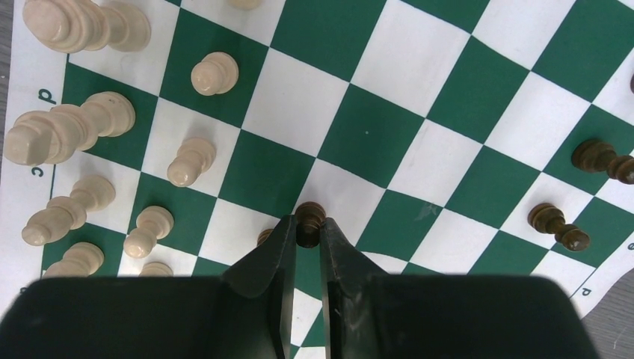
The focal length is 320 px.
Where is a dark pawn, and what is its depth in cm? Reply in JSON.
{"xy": [595, 158], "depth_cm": 15.1}
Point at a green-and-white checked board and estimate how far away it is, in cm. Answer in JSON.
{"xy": [408, 112], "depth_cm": 14.7}
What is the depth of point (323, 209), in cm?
16.3
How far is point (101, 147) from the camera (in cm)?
14.5
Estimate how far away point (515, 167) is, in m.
0.162
